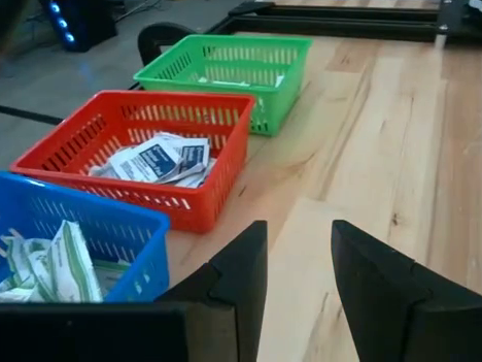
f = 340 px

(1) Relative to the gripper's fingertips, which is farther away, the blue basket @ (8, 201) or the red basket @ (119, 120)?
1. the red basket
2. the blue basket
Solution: 1. the red basket
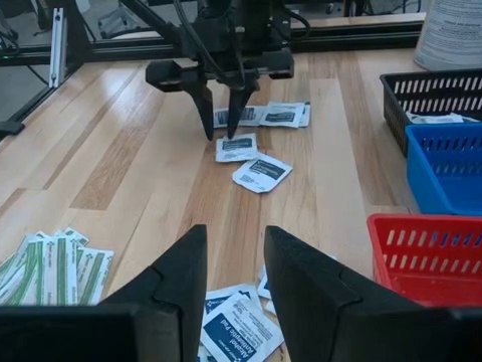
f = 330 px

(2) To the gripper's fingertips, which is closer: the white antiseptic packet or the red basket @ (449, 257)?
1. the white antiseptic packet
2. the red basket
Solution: 2. the red basket
